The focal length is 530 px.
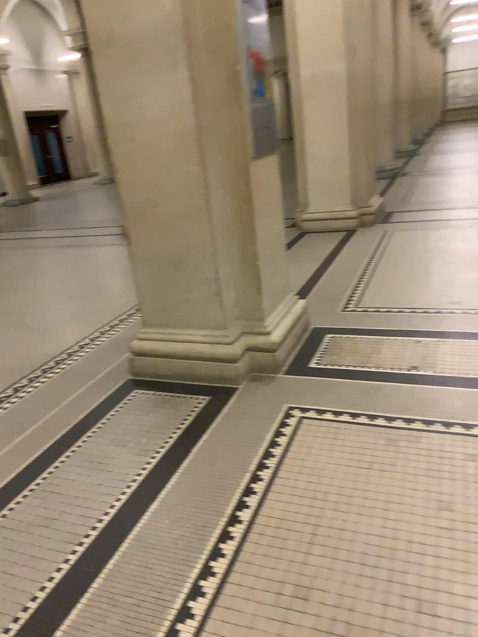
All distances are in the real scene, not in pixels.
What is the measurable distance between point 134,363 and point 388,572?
1.91 meters

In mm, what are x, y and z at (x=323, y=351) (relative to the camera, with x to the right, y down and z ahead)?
(519, 238, 3193)

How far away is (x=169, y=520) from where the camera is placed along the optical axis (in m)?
1.94

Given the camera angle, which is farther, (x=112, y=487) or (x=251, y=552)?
(x=112, y=487)

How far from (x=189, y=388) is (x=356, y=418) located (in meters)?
0.95

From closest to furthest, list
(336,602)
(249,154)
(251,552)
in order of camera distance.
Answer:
(336,602) < (251,552) < (249,154)

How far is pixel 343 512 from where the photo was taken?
73.9 inches

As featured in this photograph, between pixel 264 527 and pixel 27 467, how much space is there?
1154 mm

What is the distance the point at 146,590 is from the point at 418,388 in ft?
5.33

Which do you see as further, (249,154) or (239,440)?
(249,154)

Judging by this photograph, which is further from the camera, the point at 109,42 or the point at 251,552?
the point at 109,42

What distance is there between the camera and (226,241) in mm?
2881

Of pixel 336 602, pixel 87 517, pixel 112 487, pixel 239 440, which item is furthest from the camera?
pixel 239 440

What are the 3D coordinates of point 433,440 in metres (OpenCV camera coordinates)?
(0.82, 0.54, 2.22)

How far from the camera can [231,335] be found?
298 centimetres

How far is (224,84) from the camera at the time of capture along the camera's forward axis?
262 centimetres

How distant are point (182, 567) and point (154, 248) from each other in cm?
168

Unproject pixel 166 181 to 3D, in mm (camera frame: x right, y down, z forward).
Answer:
(-367, -671, 2723)

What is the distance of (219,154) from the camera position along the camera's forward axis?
272 centimetres

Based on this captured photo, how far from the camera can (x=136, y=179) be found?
9.10 feet

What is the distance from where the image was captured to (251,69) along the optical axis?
9.06ft

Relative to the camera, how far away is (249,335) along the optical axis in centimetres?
298

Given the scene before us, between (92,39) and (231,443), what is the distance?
2.08 meters
